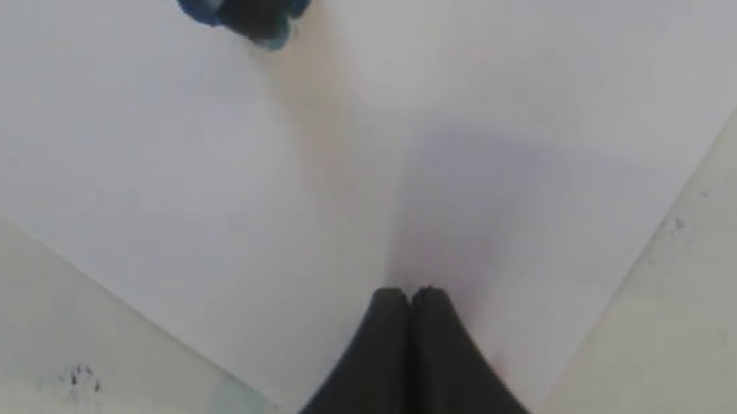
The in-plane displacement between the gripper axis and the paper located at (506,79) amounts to 2.0 centimetres to the right and 3.9 centimetres up.
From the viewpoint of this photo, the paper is 13.6 centimetres away.
